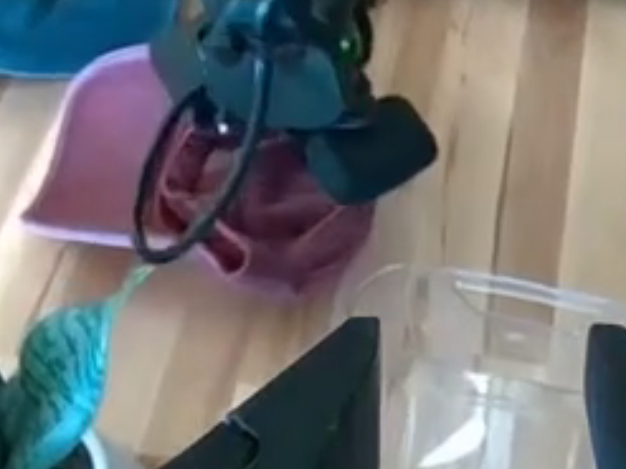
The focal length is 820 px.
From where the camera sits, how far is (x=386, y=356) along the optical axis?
0.486 metres

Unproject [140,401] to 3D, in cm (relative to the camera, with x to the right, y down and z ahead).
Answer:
(-9.8, 9.7, 49.4)

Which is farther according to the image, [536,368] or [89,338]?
[536,368]

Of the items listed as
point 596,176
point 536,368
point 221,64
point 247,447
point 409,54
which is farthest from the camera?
point 409,54

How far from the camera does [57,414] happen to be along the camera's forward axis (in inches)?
12.67

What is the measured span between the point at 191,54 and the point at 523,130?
0.237 meters

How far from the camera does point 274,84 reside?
0.394 metres

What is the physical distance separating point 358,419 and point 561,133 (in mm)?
496

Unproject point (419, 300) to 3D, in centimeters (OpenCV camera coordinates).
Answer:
(6.6, 4.0, 50.0)

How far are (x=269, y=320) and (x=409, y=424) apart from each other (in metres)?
0.106

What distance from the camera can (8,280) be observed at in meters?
0.543

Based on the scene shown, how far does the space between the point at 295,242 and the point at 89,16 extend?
0.234 metres

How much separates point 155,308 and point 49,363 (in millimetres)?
197

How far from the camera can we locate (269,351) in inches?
19.58

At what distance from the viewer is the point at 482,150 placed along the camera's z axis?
545mm

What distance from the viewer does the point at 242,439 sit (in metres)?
0.074

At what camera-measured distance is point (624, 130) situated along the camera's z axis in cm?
53.8

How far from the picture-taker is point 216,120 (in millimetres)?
433

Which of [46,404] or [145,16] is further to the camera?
[145,16]

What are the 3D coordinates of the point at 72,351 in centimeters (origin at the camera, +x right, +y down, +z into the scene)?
(-8.6, 4.2, 31.4)

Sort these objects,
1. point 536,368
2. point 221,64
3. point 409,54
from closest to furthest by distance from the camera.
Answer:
point 221,64
point 536,368
point 409,54

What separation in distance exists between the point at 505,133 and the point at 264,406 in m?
0.495

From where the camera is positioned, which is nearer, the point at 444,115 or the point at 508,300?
the point at 508,300
